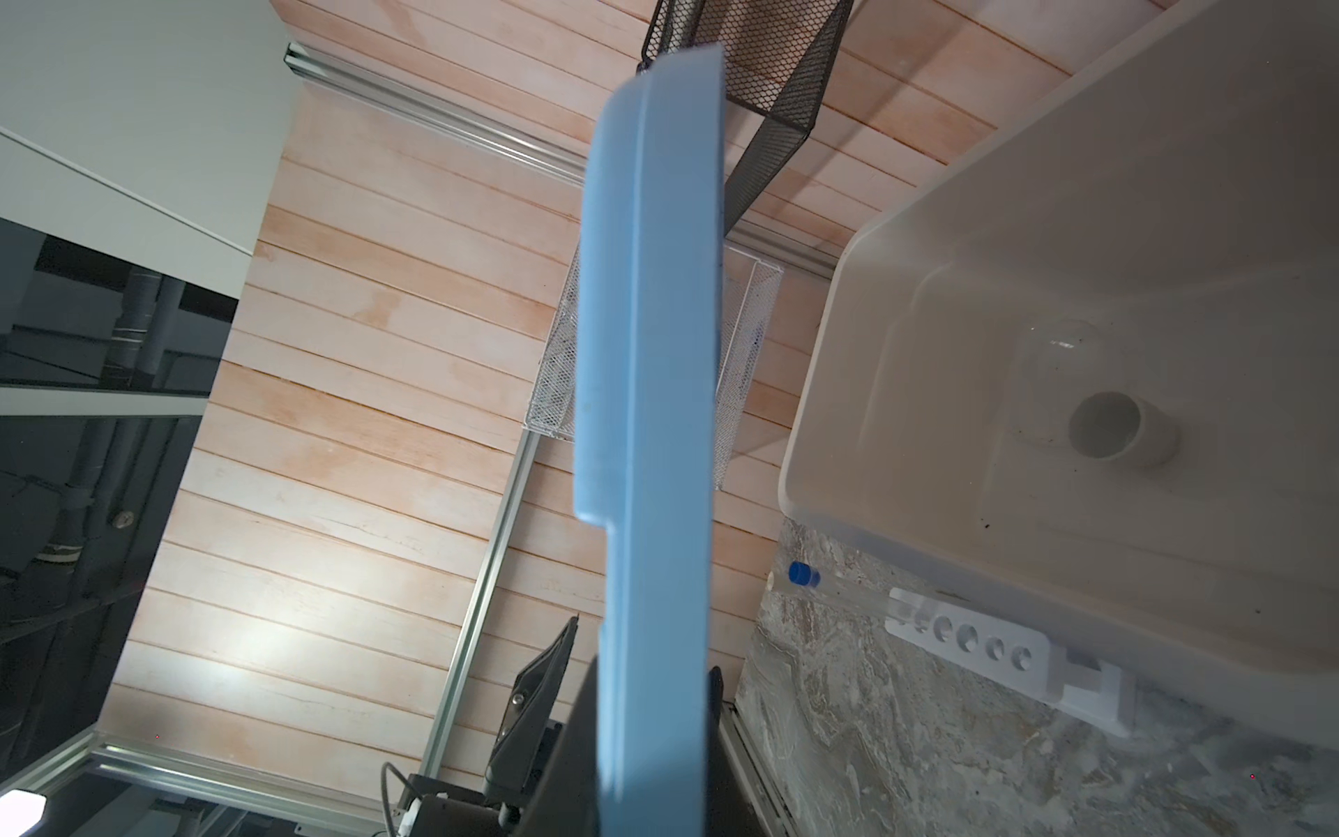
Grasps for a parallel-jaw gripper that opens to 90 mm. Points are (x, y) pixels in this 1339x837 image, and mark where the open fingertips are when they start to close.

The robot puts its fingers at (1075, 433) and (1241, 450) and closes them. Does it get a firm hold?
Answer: No

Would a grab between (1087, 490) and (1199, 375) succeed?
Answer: Yes

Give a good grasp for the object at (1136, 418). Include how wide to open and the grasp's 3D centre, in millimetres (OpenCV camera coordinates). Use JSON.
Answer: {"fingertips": [[1112, 485], [1174, 391]], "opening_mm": 62, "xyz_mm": [318, 17, 292]}

